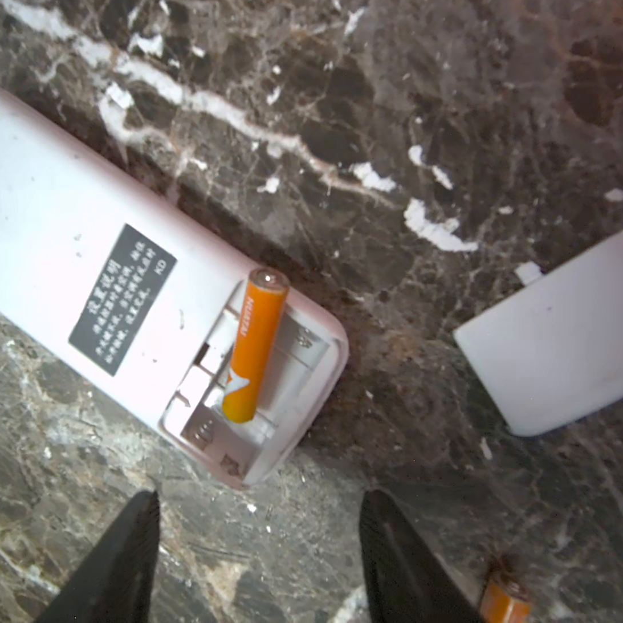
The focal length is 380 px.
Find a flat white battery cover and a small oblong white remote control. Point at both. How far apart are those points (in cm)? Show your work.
Flat white battery cover: pixel (578, 329), depth ≈ 9.8 cm
Small oblong white remote control: pixel (44, 235), depth ≈ 10.8 cm
Offset across the image ≈ 14.4 cm
Depth offset = 10.8 - 9.8 = 1.0 cm
Straight-line distance = √(offset across the image² + depth offset²) = √(14.4² + 1.0²) = 14.4 cm
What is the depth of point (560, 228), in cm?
10.1
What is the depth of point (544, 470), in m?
0.108
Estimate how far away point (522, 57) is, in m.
0.098
